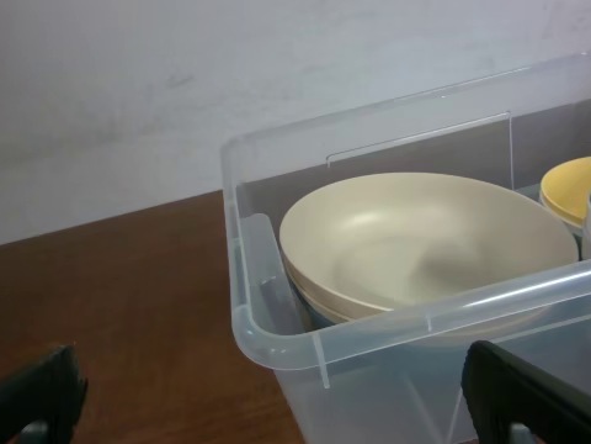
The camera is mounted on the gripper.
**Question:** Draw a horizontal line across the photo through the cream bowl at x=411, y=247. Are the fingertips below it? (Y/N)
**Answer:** Y.

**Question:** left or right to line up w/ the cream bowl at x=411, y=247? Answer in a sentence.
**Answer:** For the cream bowl at x=411, y=247, it's right.

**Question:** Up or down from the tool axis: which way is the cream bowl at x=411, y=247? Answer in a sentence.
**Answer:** You'd move down.

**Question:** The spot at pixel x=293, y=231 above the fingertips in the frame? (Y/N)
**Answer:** Y.

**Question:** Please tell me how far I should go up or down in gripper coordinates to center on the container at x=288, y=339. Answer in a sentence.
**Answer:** The gripper should go 34mm down.

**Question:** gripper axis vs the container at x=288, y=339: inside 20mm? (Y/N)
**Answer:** N

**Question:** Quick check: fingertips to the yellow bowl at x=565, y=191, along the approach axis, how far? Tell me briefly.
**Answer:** 232mm along the approach axis.

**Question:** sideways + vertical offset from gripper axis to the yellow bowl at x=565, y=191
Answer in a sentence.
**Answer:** Go 236mm right and 47mm down.

